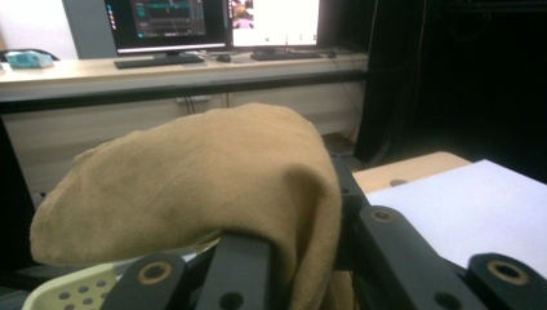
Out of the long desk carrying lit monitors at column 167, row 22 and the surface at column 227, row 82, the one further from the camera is the long desk carrying lit monitors at column 167, row 22.
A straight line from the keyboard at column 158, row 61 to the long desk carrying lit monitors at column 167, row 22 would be 0.2 m long.
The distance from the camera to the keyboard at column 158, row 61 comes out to 1.4 m.
